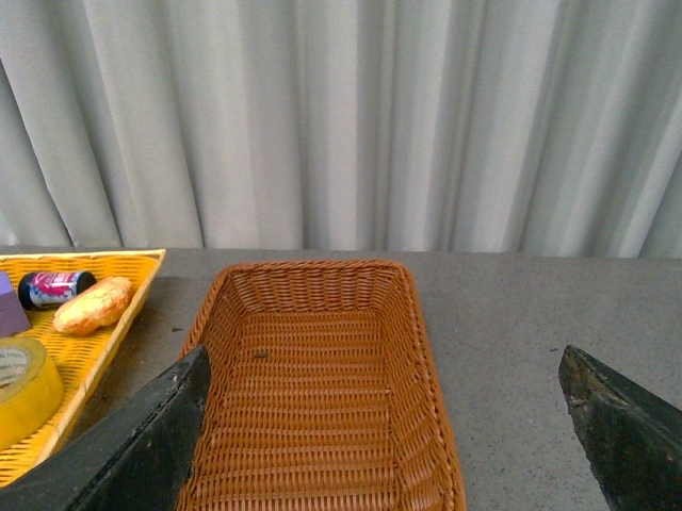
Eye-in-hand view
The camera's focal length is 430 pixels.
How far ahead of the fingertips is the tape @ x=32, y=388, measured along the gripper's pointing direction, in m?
0.202 metres.
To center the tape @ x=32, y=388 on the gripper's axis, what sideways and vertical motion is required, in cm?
29.7 centimetres left; 22.9 centimetres down.
